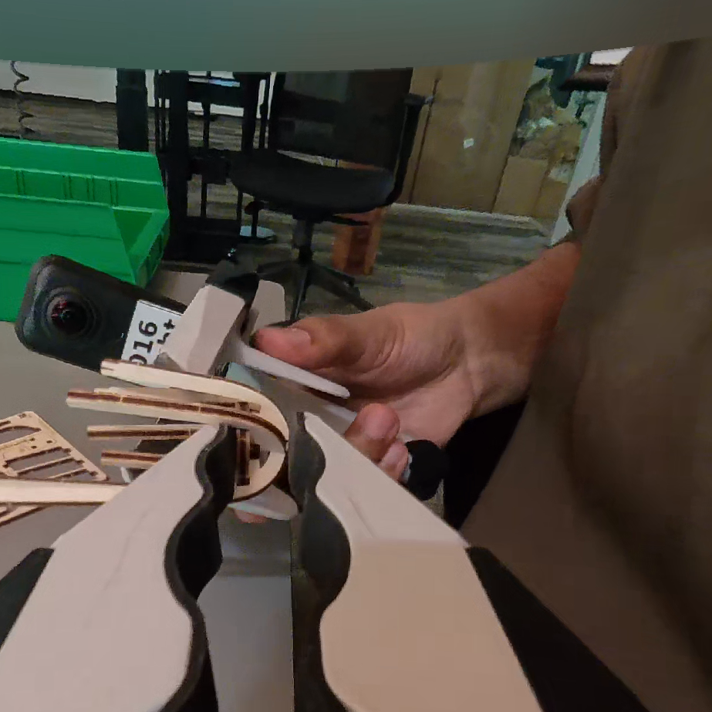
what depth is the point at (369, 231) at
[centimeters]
It's roughly 289.9 cm from the lens.
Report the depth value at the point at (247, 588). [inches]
Somewhere near 10.8 in.
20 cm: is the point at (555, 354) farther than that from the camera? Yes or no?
yes
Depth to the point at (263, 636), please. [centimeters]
25.1 cm, roughly.
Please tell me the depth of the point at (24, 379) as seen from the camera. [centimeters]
I'd say 41.0 cm.
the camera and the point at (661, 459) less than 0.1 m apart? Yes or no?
no
